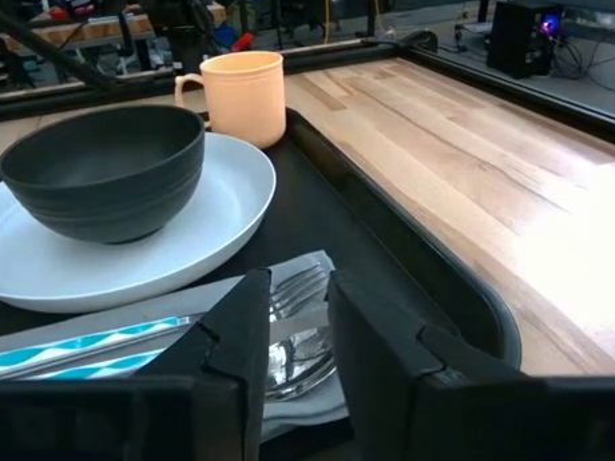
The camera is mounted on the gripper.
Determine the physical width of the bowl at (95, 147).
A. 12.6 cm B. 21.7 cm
A
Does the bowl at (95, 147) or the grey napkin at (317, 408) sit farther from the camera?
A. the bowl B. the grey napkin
A
